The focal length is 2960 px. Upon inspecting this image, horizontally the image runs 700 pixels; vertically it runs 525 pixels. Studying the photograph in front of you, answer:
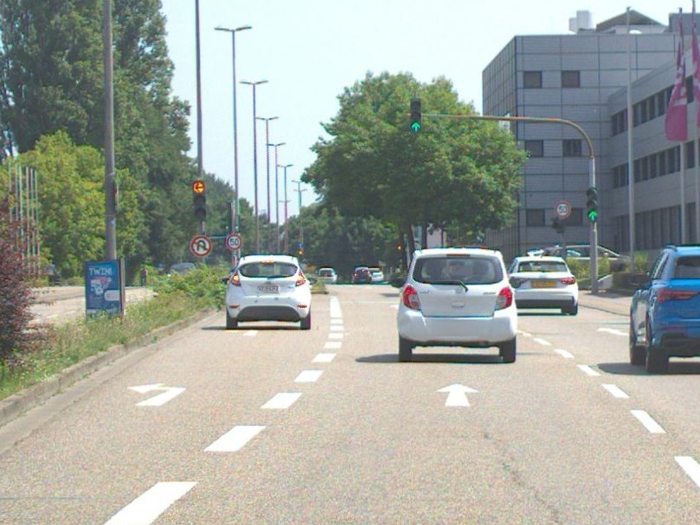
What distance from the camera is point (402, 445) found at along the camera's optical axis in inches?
948

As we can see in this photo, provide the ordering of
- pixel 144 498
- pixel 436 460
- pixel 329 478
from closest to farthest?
pixel 144 498
pixel 329 478
pixel 436 460

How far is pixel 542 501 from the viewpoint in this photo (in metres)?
18.8

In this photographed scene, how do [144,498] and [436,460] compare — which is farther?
[436,460]

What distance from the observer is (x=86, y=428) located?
1031 inches

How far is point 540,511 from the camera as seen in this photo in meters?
17.9

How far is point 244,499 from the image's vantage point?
18.9 metres

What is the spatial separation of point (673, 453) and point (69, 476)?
5.18 meters

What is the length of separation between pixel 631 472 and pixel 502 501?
8.56 feet

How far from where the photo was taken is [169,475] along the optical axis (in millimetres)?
20697

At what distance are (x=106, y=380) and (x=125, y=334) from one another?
8187mm

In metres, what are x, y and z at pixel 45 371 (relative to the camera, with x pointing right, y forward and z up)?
(-2.96, 28.92, -1.05)

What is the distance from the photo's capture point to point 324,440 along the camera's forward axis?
981 inches

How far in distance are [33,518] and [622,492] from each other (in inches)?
162

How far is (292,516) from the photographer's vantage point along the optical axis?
1771cm

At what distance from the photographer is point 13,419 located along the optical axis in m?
24.9

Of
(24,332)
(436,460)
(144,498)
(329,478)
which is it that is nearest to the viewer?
(144,498)

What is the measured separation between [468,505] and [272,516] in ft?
4.75

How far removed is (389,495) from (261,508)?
1233mm

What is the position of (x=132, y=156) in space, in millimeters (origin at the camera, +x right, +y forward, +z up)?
(-3333, 45648, 1623)

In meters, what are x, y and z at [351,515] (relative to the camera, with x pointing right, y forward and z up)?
(0.01, 17.80, -1.51)

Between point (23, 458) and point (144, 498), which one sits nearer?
point (144, 498)
